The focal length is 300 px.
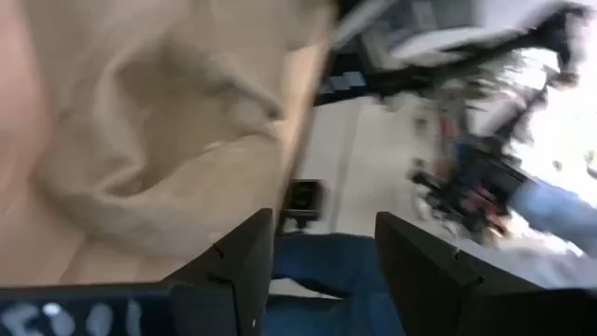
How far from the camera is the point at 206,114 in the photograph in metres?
0.31

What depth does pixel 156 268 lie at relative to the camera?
0.25 meters

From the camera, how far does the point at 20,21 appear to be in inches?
7.33

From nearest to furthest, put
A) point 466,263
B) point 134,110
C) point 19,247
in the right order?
1. point 466,263
2. point 19,247
3. point 134,110

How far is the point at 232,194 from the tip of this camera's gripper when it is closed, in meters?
0.24

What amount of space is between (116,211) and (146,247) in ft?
0.13

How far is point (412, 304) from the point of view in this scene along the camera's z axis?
0.08 meters

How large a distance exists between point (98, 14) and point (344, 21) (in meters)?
0.45

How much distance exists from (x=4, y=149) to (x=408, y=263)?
22.5cm

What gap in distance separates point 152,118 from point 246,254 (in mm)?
230

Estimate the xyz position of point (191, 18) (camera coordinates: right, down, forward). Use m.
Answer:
(-0.112, -0.156, 0.306)

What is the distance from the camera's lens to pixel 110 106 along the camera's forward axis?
0.23m

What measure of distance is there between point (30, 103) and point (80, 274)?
0.377ft

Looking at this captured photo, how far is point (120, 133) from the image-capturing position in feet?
0.77

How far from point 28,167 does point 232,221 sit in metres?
0.18

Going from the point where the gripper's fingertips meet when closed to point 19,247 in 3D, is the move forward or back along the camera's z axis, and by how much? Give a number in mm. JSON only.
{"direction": "forward", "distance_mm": 66}

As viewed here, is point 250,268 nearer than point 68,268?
Yes

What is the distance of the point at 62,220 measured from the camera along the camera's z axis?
19.5cm

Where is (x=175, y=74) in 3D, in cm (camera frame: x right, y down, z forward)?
(-11.8, -9.1, 28.3)

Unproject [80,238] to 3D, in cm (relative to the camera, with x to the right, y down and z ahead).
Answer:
(-15.0, 4.6, 20.3)

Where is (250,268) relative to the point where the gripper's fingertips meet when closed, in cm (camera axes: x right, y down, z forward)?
(-2.2, 0.4, -3.9)

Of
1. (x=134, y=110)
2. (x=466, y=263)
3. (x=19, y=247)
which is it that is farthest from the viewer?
(x=134, y=110)

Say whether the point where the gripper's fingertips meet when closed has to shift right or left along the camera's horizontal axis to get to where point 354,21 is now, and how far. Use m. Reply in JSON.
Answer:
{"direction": "right", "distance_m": 0.090}

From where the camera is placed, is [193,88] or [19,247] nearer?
[19,247]

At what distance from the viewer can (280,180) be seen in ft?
1.36

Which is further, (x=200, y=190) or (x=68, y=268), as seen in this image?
(x=200, y=190)

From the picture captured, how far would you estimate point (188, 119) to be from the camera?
293mm
